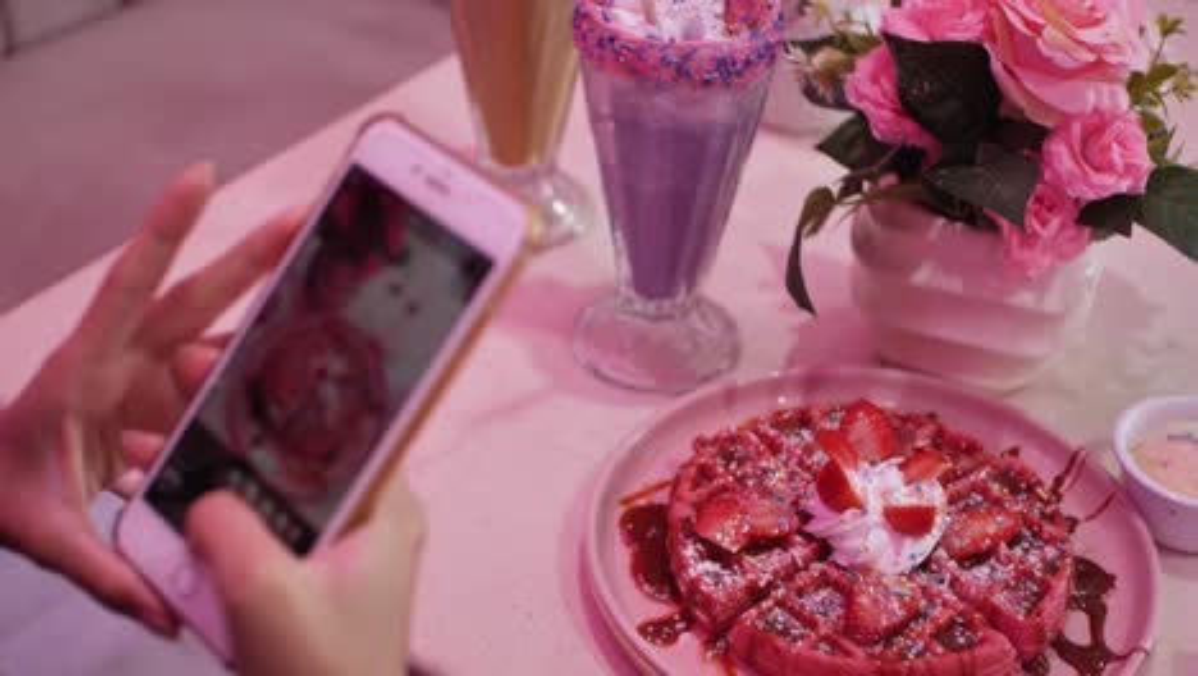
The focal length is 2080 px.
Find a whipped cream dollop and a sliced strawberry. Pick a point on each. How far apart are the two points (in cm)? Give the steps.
Whipped cream dollop: at (871, 521), depth: about 74.3 cm
Sliced strawberry: at (743, 521), depth: about 75.4 cm
Offset in the image plane: about 4.5 cm
Depth offset = 75.4 - 74.3 = 1.1 cm
Straight-line distance = sqrt(offset in the image plane^2 + depth offset^2) = sqrt(4.5^2 + 1.1^2) = 4.6 cm
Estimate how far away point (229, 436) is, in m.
0.65
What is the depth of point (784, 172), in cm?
99.8
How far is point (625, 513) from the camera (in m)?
0.79
